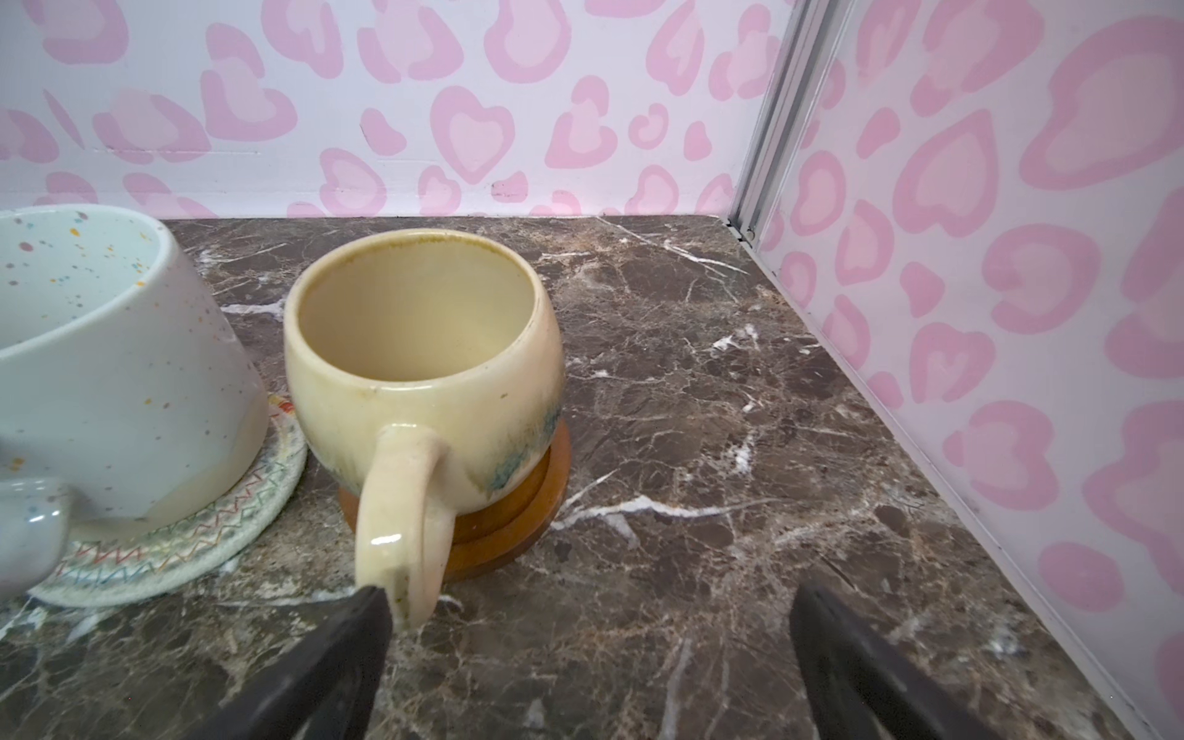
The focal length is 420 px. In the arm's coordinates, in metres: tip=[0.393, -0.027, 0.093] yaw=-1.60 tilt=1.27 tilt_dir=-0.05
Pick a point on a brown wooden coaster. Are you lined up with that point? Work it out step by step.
Brown wooden coaster: at (495, 533)
Spot straight below the gripper: (568, 694)
Gap right in the picture ≈ -0.034 m
Gap up in the picture ≈ 0.051 m
Picture right, in the arm's axes = (cos(yaw), sin(yaw)) = (cos(-1.60), sin(-1.60)) = (-0.029, -1.000)
Picture up, in the arm's axes = (-sin(yaw), cos(yaw)) = (1.000, -0.029)
Move = gap right × picture right + gap up × picture up = -0.034 × (-0.029, -1.000) + 0.051 × (1.000, -0.029) = (0.052, 0.033) m
Goal = tip + move = (0.393, -0.027) + (0.052, 0.033) = (0.445, 0.006) m
Distance to move = √(0.052² + 0.033²) = 0.062 m
Lined up (within 0.02 m)? 0.062 ≥ 0.02, so no
